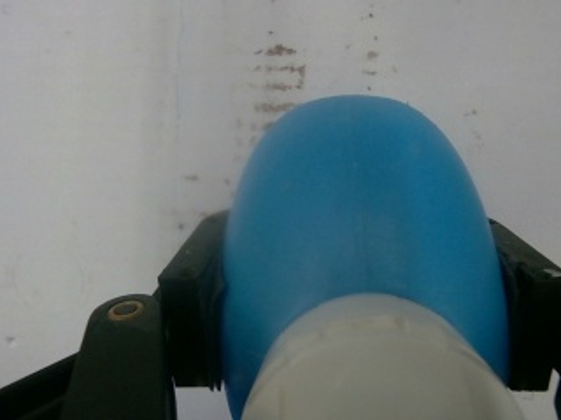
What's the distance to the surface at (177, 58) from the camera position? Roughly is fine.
24 centimetres
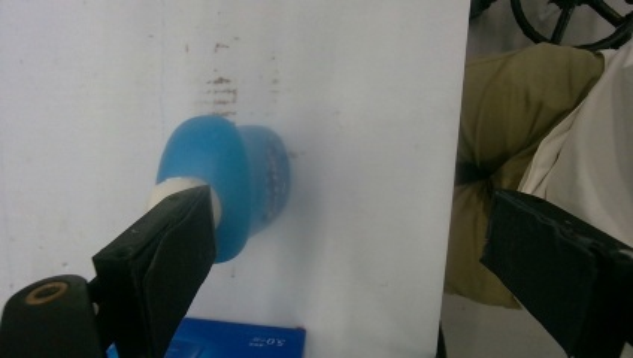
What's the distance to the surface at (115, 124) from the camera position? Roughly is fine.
34 centimetres
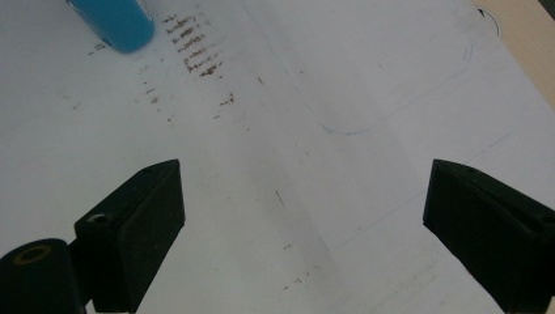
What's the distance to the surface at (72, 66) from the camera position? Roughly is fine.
25 centimetres
